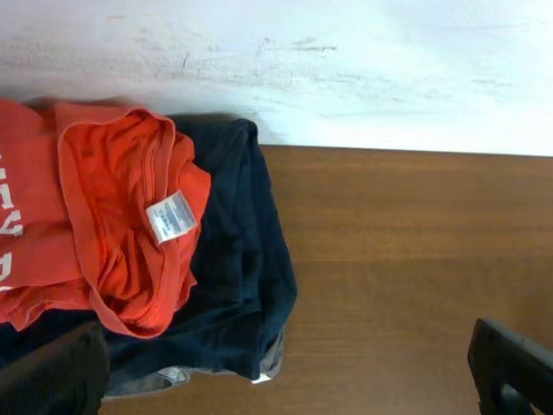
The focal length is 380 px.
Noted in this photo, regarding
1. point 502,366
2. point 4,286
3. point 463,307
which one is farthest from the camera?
point 463,307

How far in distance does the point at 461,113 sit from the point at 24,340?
483mm

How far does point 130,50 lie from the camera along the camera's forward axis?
1.014ft

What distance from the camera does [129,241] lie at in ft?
1.009

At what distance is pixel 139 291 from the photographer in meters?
0.298

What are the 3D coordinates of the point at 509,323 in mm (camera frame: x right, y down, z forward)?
(284, 141, 440)

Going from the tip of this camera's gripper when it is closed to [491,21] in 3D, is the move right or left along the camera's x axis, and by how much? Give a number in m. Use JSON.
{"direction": "right", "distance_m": 0.172}

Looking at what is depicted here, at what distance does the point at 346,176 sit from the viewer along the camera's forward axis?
1.555ft

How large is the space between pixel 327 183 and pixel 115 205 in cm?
24.9

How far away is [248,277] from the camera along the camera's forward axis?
347 millimetres

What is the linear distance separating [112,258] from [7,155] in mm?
122

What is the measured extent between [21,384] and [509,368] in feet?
0.313

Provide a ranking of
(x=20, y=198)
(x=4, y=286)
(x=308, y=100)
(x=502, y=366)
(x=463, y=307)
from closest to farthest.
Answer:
(x=502, y=366) → (x=4, y=286) → (x=20, y=198) → (x=308, y=100) → (x=463, y=307)

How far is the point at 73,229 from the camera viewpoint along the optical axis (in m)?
0.294

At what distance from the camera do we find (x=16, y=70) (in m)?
0.326

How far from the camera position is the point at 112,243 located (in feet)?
0.984

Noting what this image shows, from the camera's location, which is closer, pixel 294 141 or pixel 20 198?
pixel 20 198

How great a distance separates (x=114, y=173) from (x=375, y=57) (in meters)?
0.250

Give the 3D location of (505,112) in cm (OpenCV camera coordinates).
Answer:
(26.8, -11.1, 42.4)

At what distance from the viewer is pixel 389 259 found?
0.445 meters

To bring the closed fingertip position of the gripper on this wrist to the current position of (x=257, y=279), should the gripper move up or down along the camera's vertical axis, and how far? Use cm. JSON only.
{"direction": "down", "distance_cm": 3.4}

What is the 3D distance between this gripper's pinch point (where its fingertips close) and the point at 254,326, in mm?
244

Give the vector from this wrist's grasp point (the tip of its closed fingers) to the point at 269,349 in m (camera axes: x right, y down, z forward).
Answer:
(-0.010, 0.097, 0.250)

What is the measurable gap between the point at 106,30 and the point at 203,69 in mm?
80

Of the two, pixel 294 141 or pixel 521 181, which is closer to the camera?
pixel 294 141

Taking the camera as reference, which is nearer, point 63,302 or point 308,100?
point 63,302

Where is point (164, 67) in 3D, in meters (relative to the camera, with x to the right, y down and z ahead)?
(-0.098, -0.122, 0.329)
